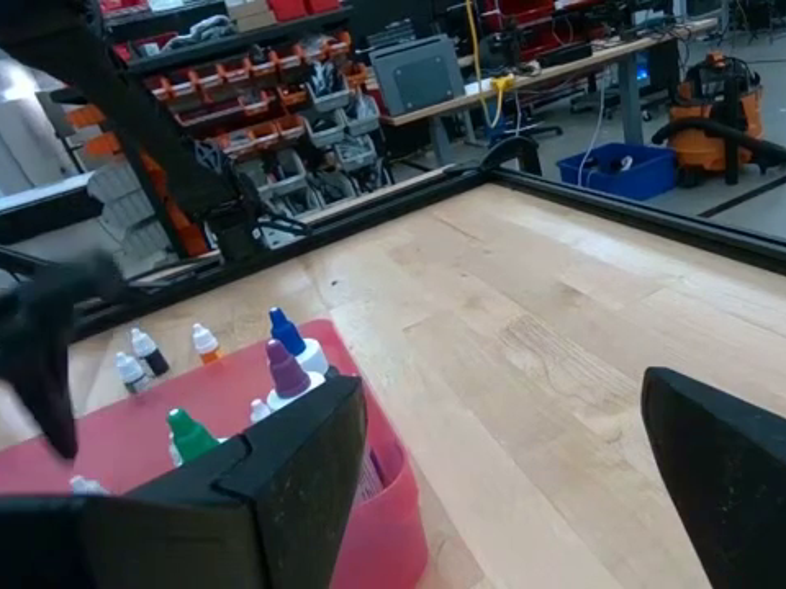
How much do I need to move up or down, in my own frame, to center the gripper on the red tray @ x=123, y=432? Roughly is fine.

6 in down

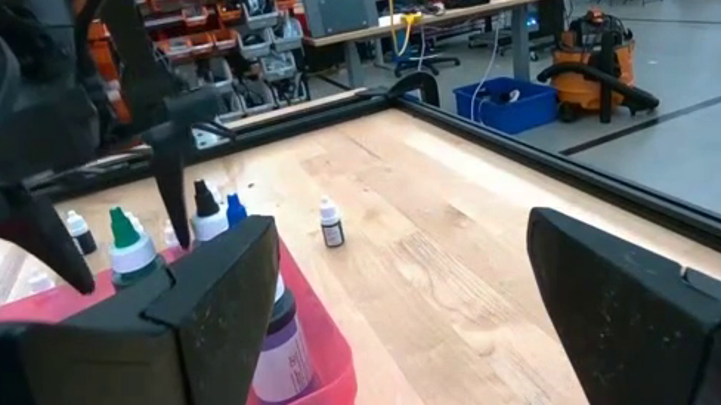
How much do I need to move up or down, in my own frame, to center the gripper on the small white-capped bottle @ x=333, y=231? Roughly is fine.

7 in down

